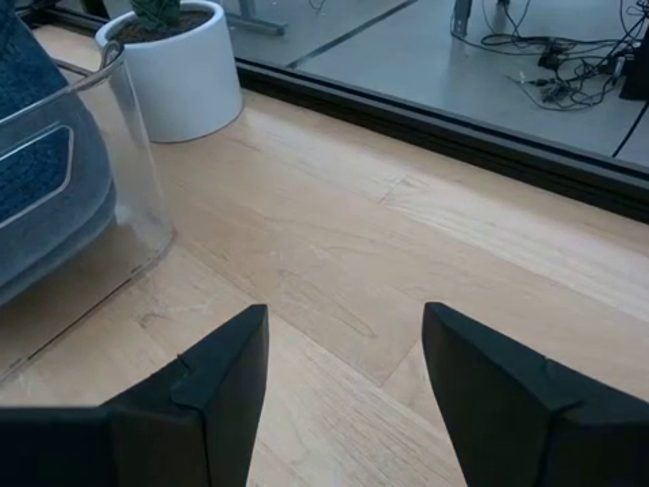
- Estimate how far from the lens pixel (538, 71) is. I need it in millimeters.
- about 1768 millimeters
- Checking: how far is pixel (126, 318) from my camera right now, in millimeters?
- about 218 millimeters
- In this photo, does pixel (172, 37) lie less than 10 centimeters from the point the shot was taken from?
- no
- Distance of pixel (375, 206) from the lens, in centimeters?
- about 26.4 centimeters
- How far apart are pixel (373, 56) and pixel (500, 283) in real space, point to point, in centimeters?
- about 198.5 centimeters
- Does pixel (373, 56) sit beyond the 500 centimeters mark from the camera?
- no
